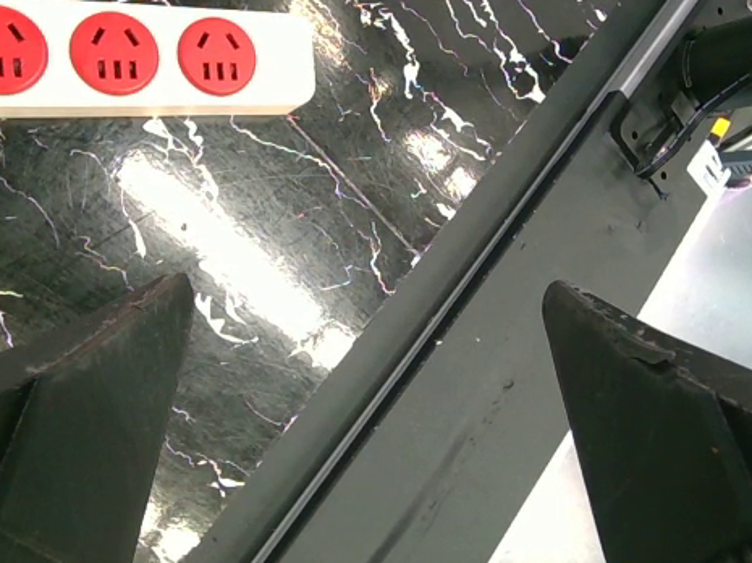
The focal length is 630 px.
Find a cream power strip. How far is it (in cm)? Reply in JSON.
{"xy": [270, 65], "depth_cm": 30.5}
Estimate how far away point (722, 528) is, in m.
0.076
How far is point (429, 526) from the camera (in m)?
0.371
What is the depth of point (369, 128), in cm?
36.2
